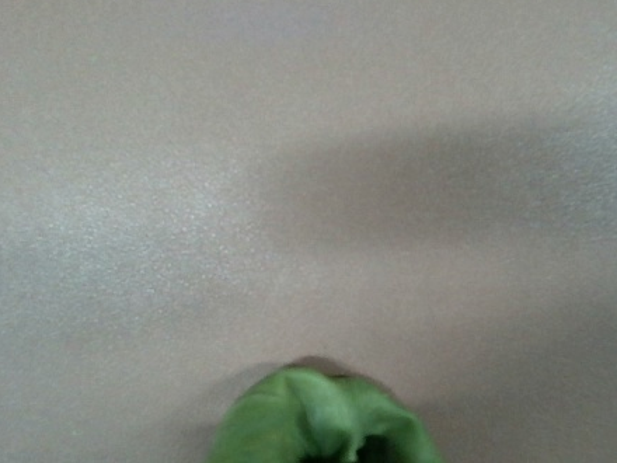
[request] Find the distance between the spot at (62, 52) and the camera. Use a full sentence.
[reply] The spot at (62, 52) lies at roughly 15.9 cm from the camera.
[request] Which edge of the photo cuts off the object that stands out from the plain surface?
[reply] The bottom edge cuts it off.
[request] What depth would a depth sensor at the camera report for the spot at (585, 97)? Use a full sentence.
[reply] The spot at (585, 97) appears at a camera distance of 14.5 cm.
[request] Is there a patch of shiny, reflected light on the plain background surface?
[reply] Yes, there is.
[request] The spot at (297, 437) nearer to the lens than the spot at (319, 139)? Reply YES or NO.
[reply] YES
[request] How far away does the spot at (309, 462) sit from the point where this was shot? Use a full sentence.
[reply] The spot at (309, 462) lies at roughly 13.3 cm from the camera.
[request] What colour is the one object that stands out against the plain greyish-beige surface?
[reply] It is green.
